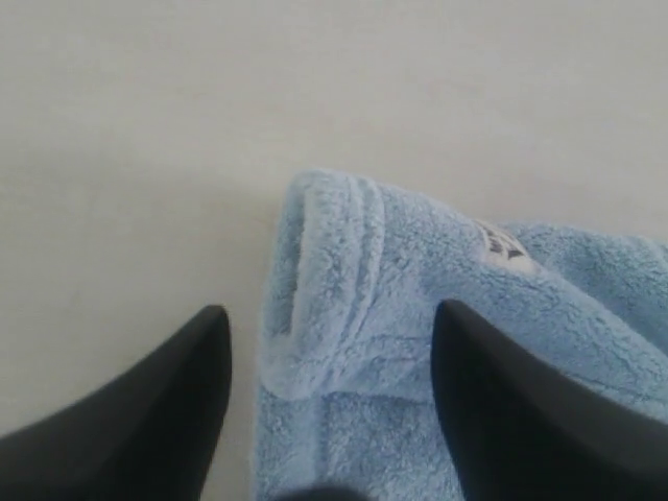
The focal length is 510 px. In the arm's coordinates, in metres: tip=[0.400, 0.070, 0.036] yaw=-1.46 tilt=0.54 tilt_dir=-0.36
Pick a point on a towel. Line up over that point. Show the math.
Towel: at (355, 355)
Where the gripper would land: (325, 356)
Offset right in the image ≈ 0.011 m
Offset up in the image ≈ -0.001 m
Image right, in the arm's axes = (cos(yaw), sin(yaw)) = (cos(-1.46), sin(-1.46)) = (0.111, -0.994)
Image up, in the arm's axes = (-sin(yaw), cos(yaw)) = (0.994, 0.111)
Move = offset right * image right + offset up * image up = 0.011 * (0.111, -0.994) + (-0.001) * (0.994, 0.111) = (0.000, -0.011) m
New position = tip + move = (0.400, 0.070) + (0.000, -0.011) = (0.400, 0.059) m
Length of the move = sqrt(0.000^2 + (-0.011)^2) = 0.011 m
Lined up already (within 0.02 m)? 0.011 < 0.02, so yes
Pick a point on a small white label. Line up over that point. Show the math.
Small white label: at (502, 246)
Where the gripper would land: (325, 356)
Offset right in the image ≈ 0.053 m
Offset up in the image ≈ 0.029 m
Image right, in the arm's axes = (cos(yaw), sin(yaw)) = (cos(-1.46), sin(-1.46)) = (0.111, -0.994)
Image up, in the arm's axes = (-sin(yaw), cos(yaw)) = (0.994, 0.111)
Move = offset right * image right + offset up * image up = 0.053 * (0.111, -0.994) + 0.029 * (0.994, 0.111) = (0.035, -0.049) m
New position = tip + move = (0.400, 0.070) + (0.035, -0.049) = (0.435, 0.021) m
Length of the move = sqrt(0.035^2 + (-0.049)^2) = 0.060 m
Lined up already (within 0.02 m)? 0.060 >= 0.02, so no
